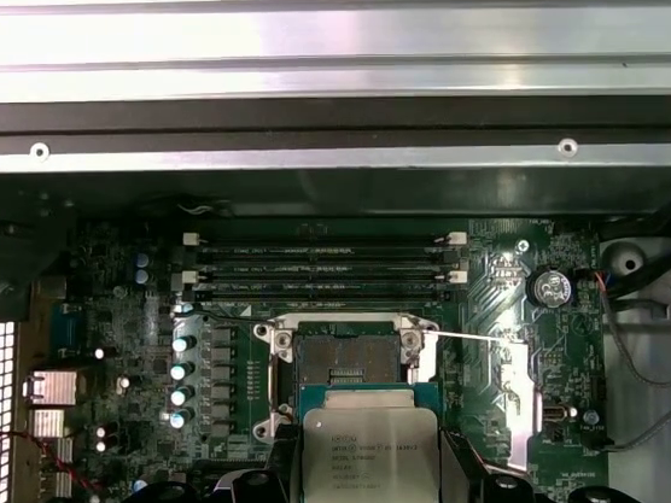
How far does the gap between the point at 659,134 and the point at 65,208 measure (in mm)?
234

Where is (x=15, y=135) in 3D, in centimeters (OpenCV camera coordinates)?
(-8.5, -3.1, 12.6)

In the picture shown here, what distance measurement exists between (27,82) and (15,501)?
0.793 feet

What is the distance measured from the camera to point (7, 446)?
0.229 m

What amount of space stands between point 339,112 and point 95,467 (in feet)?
0.810

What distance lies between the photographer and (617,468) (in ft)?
0.882

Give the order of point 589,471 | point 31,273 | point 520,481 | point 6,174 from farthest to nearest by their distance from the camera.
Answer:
point 589,471
point 31,273
point 6,174
point 520,481

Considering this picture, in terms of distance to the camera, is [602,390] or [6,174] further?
[602,390]

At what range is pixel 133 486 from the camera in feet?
0.841

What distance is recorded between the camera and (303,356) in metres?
0.263

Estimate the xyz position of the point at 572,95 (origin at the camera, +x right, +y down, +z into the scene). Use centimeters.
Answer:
(6.0, -4.0, 12.0)

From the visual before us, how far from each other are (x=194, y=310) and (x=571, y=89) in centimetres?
26.1

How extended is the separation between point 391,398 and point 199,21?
263 millimetres

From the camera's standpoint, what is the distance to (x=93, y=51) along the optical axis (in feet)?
0.982

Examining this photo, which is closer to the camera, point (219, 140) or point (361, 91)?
point (219, 140)

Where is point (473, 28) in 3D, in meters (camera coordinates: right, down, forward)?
(0.086, -0.139, 0.295)

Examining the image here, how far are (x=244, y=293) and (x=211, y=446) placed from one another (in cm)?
8.7

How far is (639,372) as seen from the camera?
0.274 m

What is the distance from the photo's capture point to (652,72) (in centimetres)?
28.9

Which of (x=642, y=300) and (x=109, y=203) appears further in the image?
(x=642, y=300)

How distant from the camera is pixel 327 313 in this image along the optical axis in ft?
0.876

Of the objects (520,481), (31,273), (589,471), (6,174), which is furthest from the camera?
(589,471)

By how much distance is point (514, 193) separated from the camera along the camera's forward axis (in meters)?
0.215
